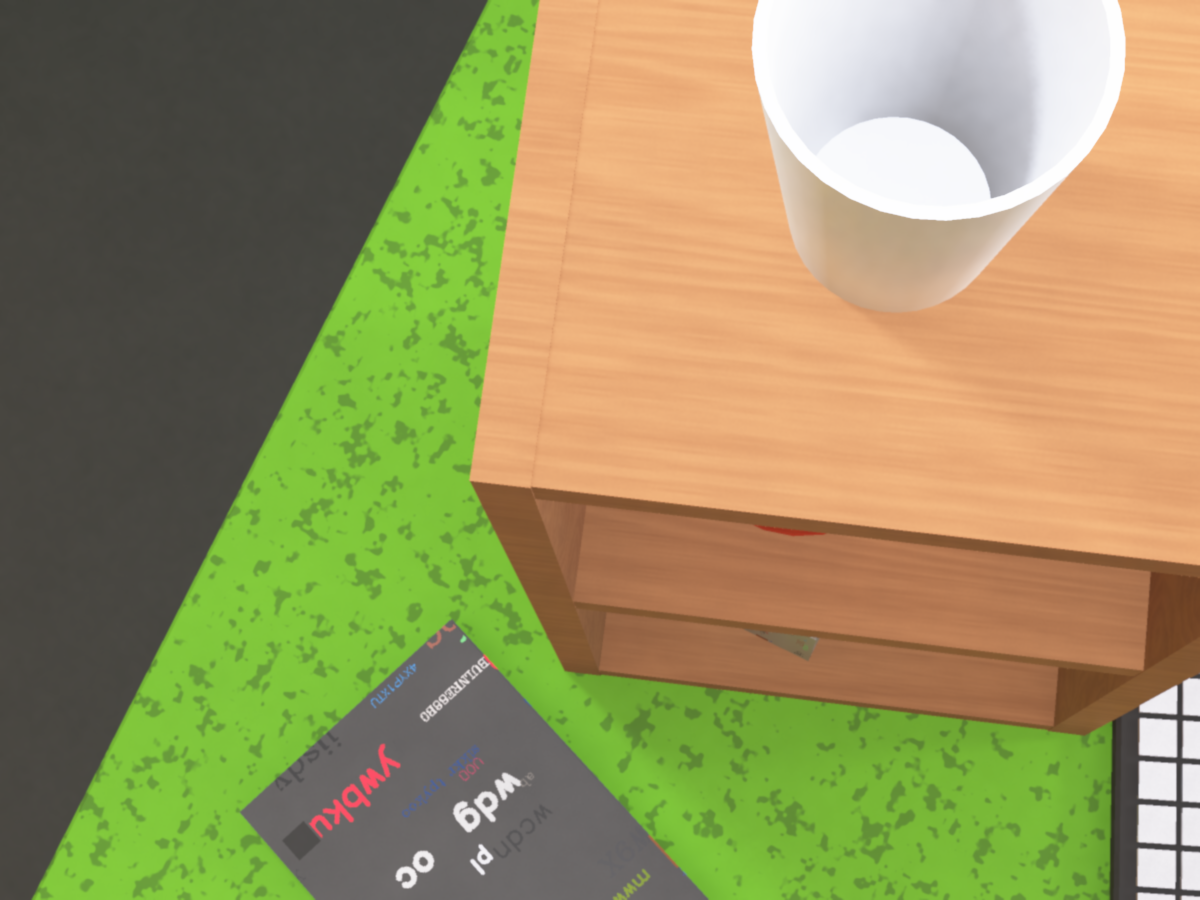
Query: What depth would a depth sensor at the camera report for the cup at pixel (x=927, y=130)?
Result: 58.8 cm
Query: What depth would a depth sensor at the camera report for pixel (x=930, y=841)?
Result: 95.1 cm
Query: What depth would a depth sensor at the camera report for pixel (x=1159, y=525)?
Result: 56.4 cm
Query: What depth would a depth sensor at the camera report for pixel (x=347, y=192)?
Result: 170.9 cm
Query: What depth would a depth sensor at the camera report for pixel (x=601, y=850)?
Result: 94.2 cm
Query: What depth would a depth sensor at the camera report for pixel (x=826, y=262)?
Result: 55.1 cm
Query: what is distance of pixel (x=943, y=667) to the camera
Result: 95.1 cm
